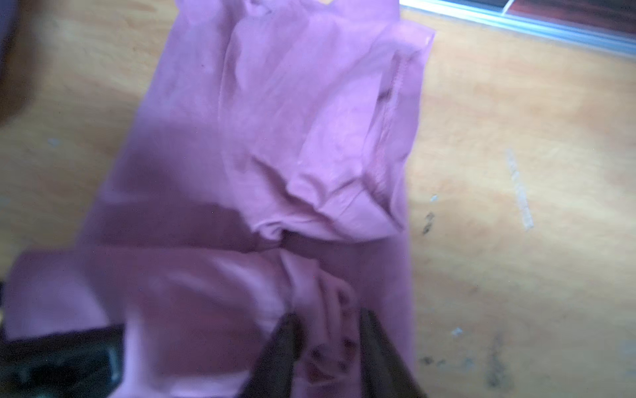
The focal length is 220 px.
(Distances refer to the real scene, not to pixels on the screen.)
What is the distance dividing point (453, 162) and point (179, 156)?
0.178 m

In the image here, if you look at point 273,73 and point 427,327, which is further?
point 273,73

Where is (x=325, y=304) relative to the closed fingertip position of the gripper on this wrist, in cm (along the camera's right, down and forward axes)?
(0.2, -0.7, 0.4)

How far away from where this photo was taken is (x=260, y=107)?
14.4cm

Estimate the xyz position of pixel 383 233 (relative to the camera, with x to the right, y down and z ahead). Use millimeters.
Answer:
(34, 18, 119)

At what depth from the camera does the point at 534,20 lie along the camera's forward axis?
203 mm

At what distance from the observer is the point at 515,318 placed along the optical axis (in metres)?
0.122

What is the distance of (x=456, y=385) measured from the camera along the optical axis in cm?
11.2

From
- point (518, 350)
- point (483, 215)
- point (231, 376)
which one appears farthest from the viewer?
point (483, 215)

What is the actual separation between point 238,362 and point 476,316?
0.403 ft

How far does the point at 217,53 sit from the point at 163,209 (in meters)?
0.107

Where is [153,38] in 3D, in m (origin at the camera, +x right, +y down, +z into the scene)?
(-0.136, -0.121, 0.182)

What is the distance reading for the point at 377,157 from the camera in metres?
0.132

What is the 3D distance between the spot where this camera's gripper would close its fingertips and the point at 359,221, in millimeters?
50

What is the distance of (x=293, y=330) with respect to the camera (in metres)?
0.092

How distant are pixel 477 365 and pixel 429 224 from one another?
71 millimetres

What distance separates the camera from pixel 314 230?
11.8 centimetres

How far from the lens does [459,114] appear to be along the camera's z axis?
0.165m

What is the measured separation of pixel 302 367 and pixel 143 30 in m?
0.258

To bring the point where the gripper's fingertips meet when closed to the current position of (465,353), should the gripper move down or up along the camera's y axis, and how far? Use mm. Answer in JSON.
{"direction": "down", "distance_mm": 25}

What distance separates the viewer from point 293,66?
15.4 cm

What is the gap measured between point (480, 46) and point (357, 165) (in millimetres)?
167

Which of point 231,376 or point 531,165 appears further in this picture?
point 531,165

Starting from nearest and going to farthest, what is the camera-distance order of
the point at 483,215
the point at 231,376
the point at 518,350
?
1. the point at 231,376
2. the point at 518,350
3. the point at 483,215

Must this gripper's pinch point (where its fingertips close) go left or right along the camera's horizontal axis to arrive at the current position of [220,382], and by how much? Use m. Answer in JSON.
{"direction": "left", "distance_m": 0.039}

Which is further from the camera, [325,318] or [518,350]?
[518,350]

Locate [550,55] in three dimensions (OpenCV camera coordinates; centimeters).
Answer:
(19.6, -11.2, 18.8)
